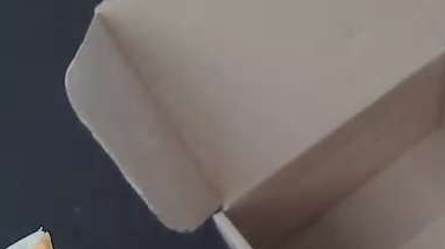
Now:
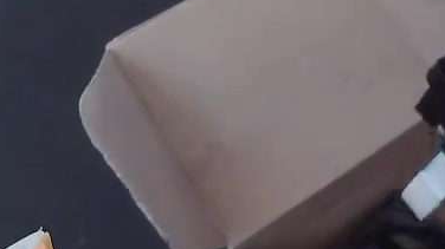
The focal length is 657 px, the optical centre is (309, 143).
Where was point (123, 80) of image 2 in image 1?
[111, 46]
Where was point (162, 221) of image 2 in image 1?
[155, 191]
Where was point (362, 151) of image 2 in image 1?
[357, 104]
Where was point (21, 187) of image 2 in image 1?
[18, 150]
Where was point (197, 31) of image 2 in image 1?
out of view
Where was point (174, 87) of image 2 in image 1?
[163, 49]
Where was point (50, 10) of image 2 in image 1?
out of view
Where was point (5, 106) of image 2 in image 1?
out of view
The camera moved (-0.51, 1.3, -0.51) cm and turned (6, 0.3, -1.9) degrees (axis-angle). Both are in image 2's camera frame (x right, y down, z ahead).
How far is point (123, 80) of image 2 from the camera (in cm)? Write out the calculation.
In image 1: (111, 46)
Lens distortion: too large to triangulate
Estimated depth: about 32.8 cm
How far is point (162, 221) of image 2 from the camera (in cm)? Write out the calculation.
In image 1: (155, 191)
Lens distortion: too large to triangulate
Estimated depth: about 27.1 cm
